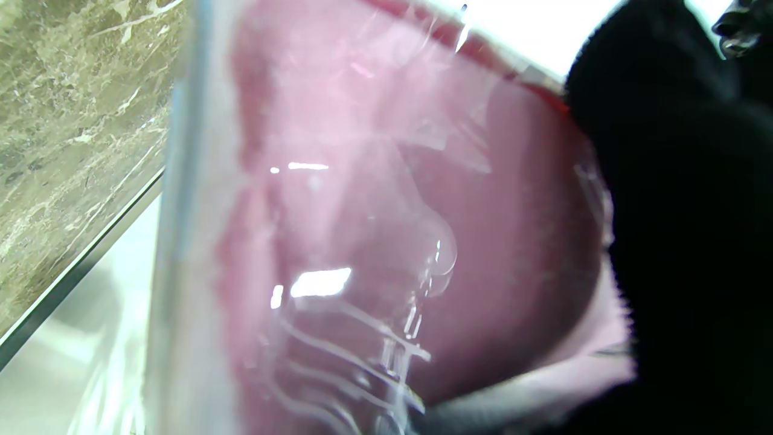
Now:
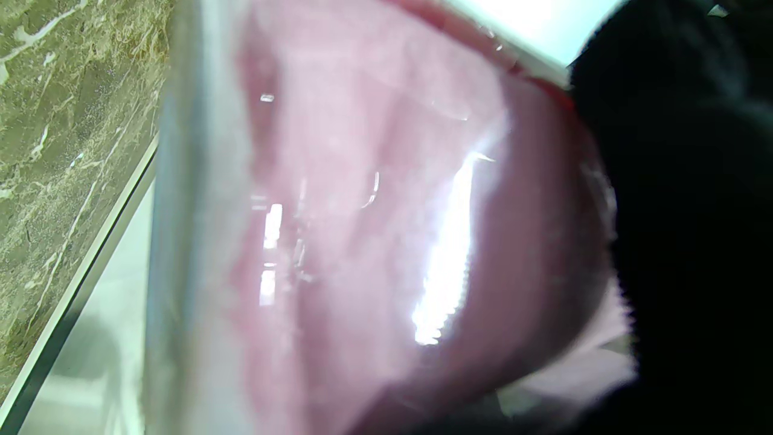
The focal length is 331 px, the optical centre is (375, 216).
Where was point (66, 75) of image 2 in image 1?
[169, 47]
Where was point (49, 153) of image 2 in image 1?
[131, 112]
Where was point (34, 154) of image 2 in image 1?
[120, 110]
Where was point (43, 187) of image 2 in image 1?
[115, 141]
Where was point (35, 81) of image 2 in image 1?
[146, 47]
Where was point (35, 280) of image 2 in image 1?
[74, 224]
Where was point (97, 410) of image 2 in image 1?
[85, 363]
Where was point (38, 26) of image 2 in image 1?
[166, 2]
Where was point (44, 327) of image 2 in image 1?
[63, 270]
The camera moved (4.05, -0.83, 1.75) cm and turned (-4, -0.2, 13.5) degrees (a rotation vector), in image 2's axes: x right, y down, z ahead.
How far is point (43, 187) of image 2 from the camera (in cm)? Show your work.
Match in image 1: (115, 141)
Lens distortion: small
Corrected for the turn = (115, 141) rotated by (4, 0.2, -13.5) degrees = (101, 181)
Shift in x = 101 - 43 = 58 px
Pixels from centre = 101 - 375 = -274 px
Depth = (focal length × move right - pixels from centre × move ahead) / shift = (331 × 4.05 - (-274) × 1.75) / 58 = (1340.55 - (-479.5)) / 58 = 1820.05 / 58 = 31.4 cm
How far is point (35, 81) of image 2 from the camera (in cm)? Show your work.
Match in image 1: (146, 47)
Lens distortion: too large to triangulate
Depth ≈ 24.7 cm
